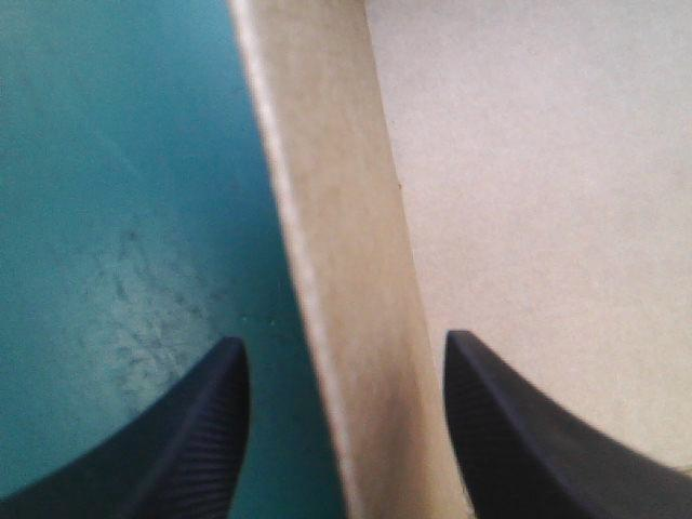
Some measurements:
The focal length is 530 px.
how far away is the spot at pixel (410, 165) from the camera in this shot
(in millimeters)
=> 173 mm.
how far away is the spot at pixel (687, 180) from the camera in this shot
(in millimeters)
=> 171 mm.
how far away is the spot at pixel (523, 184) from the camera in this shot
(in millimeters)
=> 173 mm.
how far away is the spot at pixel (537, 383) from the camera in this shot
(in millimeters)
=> 183 mm.
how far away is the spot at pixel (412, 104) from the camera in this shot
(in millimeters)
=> 171 mm.
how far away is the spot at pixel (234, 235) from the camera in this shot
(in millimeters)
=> 181 mm.
